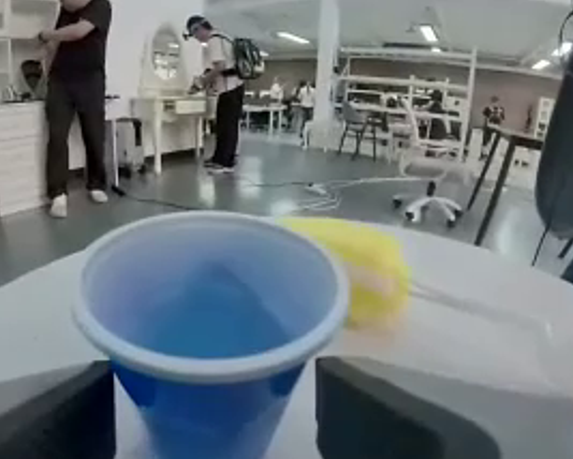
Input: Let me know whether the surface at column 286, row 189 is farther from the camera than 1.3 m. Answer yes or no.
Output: yes
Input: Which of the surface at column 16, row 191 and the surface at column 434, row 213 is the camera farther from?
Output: the surface at column 434, row 213
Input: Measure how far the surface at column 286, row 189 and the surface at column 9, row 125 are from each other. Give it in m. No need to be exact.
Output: 2.2 m
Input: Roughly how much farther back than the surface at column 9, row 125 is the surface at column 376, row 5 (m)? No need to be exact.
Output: 2.9 m
